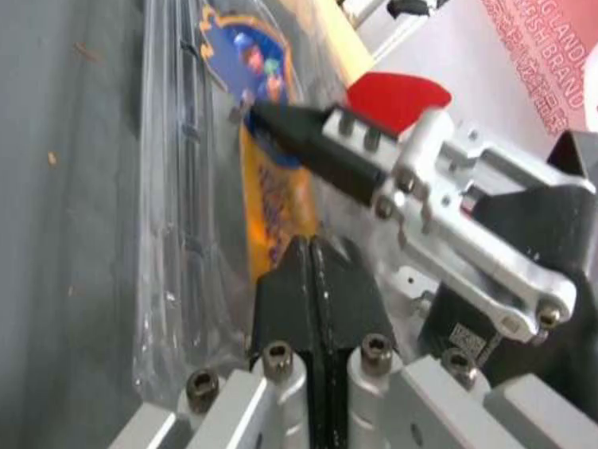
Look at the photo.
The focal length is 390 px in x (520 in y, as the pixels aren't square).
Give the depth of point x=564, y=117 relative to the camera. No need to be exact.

24 centimetres

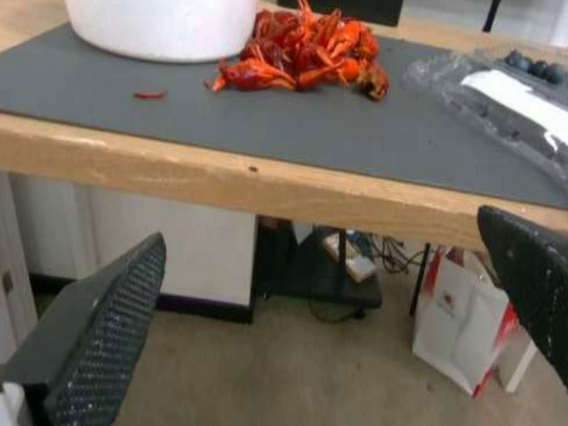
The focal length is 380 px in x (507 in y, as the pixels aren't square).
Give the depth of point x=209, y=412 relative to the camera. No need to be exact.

98 centimetres

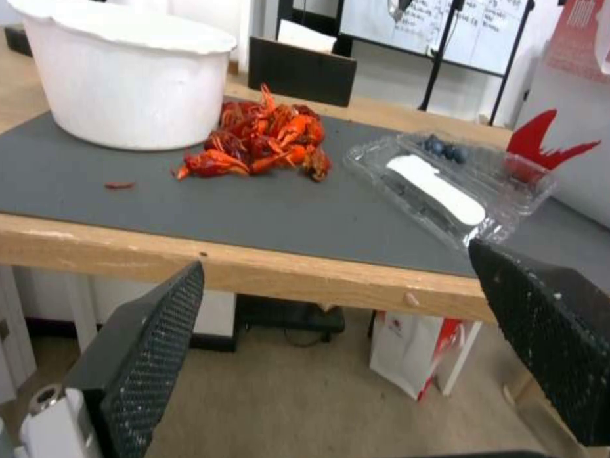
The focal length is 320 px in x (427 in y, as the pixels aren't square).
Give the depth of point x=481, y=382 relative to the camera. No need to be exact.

129 centimetres

